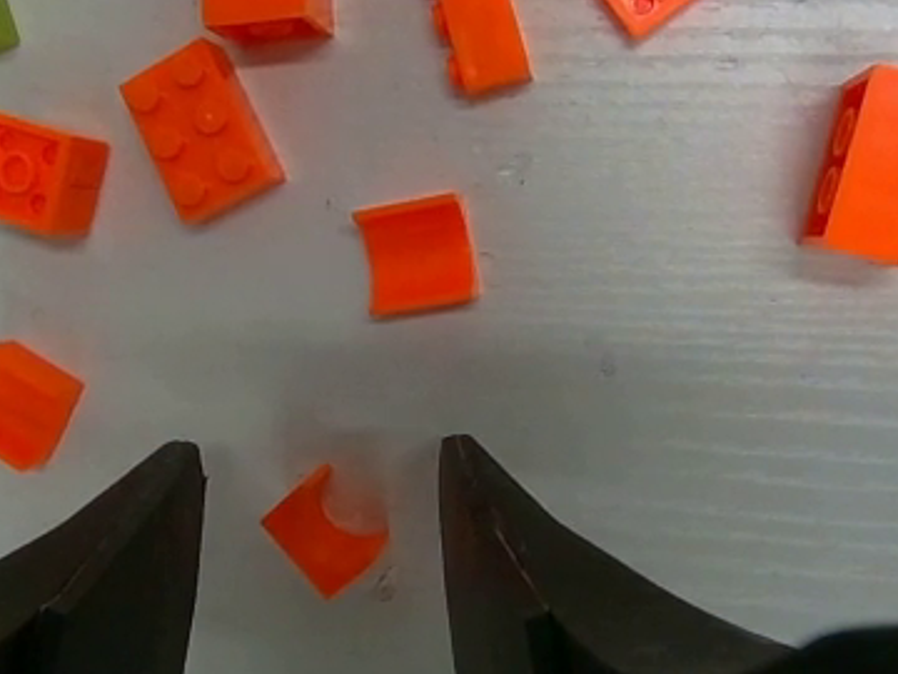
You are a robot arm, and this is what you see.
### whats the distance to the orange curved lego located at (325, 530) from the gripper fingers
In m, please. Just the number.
0.014

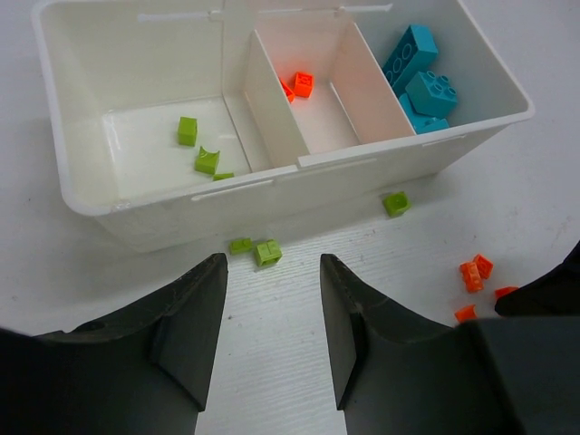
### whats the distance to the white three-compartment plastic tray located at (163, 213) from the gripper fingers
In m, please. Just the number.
0.078

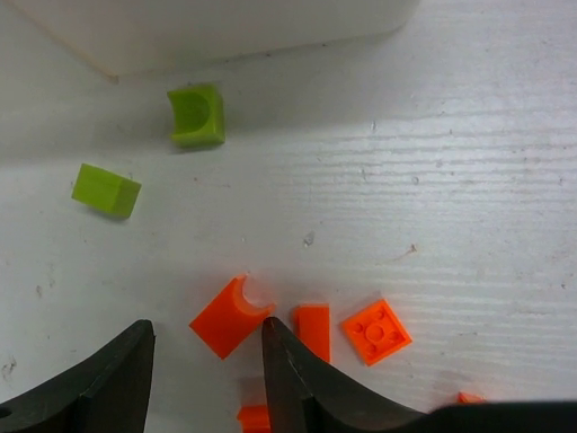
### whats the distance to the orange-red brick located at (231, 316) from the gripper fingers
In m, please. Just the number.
0.013

